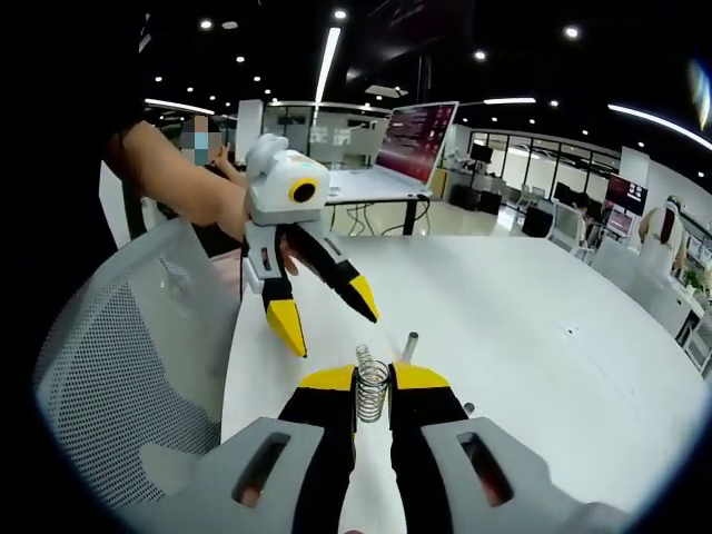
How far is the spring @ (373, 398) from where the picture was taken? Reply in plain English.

Close to 10.8 cm.

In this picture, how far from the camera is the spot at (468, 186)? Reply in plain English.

452.6 cm or so.

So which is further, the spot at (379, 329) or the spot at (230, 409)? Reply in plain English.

My answer is the spot at (379, 329).

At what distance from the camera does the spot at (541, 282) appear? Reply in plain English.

Close to 52.9 cm.

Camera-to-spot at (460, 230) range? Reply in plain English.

Roughly 328.8 cm from the viewpoint.

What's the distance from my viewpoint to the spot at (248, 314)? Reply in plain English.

Its depth is about 33.0 cm.

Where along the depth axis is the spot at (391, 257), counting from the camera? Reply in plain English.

It's 56.4 cm away.

